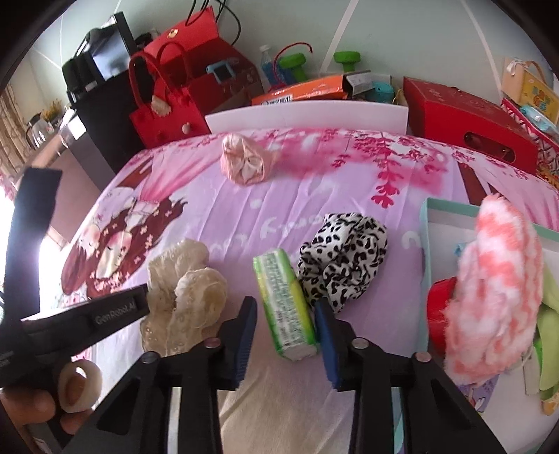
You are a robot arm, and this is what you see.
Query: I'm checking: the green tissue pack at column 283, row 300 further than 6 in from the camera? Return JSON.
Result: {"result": false}
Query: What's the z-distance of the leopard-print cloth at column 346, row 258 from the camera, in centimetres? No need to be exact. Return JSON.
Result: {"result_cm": 14}
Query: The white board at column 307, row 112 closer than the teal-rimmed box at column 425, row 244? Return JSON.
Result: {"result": false}
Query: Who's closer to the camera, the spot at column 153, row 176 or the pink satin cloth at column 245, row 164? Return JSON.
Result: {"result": "pink satin cloth at column 245, row 164"}
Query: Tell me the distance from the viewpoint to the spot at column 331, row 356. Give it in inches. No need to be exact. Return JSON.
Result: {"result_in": 3}
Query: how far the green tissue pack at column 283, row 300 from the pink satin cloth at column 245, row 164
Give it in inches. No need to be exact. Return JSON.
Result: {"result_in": 7}
